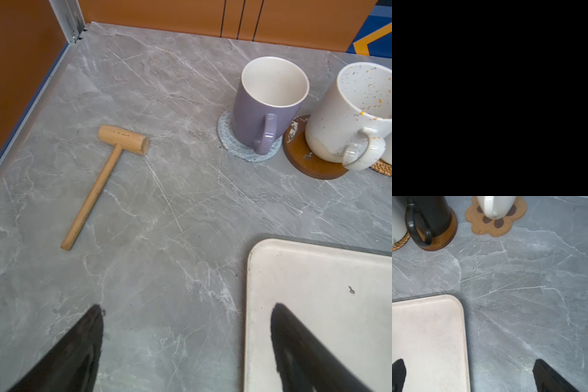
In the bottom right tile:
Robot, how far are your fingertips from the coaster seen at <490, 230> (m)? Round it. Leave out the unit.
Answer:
0.24
